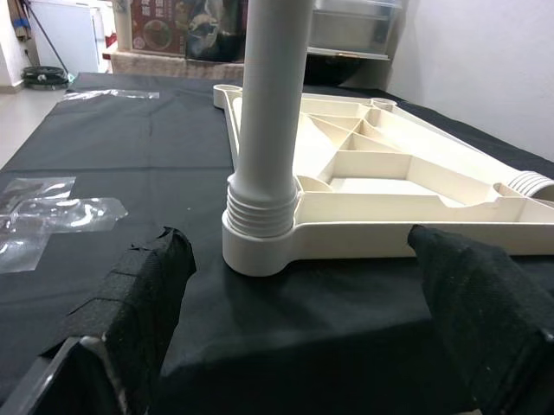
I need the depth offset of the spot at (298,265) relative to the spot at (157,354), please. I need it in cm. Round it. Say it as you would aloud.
twenty-one centimetres
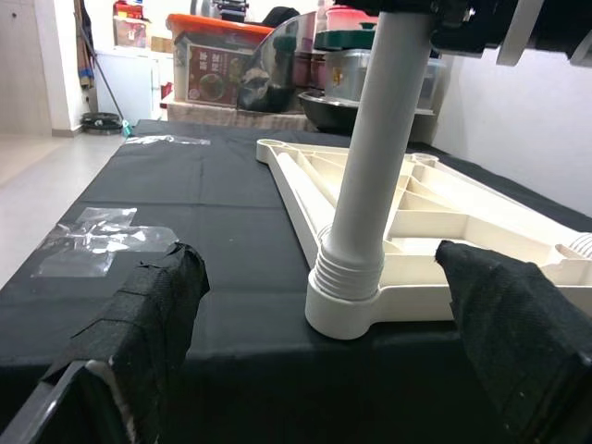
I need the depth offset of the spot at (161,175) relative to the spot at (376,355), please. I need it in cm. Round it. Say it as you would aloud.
thirty centimetres
